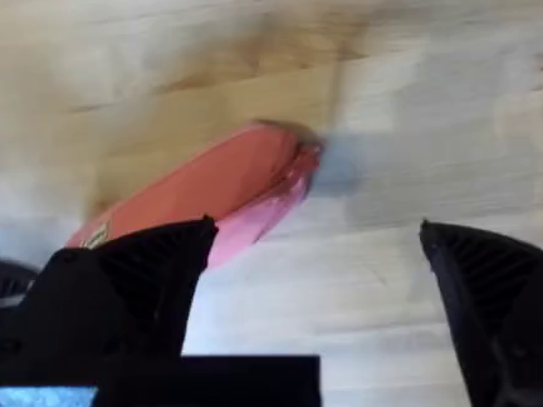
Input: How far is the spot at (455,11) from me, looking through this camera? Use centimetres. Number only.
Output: 32.1
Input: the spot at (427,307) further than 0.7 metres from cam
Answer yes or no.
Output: No.
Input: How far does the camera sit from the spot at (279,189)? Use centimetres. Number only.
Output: 31.2
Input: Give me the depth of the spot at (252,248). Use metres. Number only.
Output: 0.404
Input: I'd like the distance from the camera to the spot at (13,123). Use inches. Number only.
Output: 16.6
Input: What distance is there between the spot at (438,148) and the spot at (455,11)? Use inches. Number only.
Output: 4.0
